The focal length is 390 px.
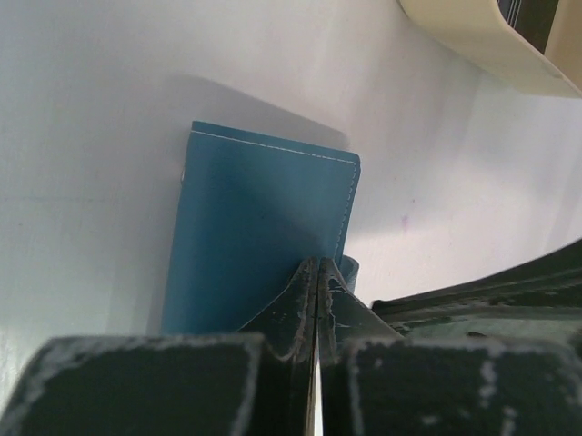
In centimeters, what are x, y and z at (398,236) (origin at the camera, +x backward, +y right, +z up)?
(-20.9, 5.9, -1.0)

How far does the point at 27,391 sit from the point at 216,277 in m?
0.097

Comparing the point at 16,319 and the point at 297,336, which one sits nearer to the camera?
the point at 297,336

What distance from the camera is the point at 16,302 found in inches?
4.09

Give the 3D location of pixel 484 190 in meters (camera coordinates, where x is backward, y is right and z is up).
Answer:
(-0.260, 0.134, 0.019)

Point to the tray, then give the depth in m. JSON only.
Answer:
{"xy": [480, 41], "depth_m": 0.152}

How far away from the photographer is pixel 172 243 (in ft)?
0.409

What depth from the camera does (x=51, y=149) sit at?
9.9cm

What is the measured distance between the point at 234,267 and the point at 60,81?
0.231 ft

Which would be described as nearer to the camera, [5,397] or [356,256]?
[5,397]

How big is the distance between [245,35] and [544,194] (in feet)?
1.122

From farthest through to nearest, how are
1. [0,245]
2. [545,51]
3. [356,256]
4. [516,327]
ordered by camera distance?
1. [545,51]
2. [356,256]
3. [516,327]
4. [0,245]

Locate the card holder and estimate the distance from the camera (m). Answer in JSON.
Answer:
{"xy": [253, 227], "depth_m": 0.133}

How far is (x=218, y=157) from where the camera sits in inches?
4.78

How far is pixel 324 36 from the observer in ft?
0.460

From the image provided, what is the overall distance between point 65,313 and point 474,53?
186 millimetres

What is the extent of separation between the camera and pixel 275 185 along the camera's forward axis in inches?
5.26

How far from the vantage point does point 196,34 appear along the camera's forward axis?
0.113 metres

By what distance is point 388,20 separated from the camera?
15.8 centimetres
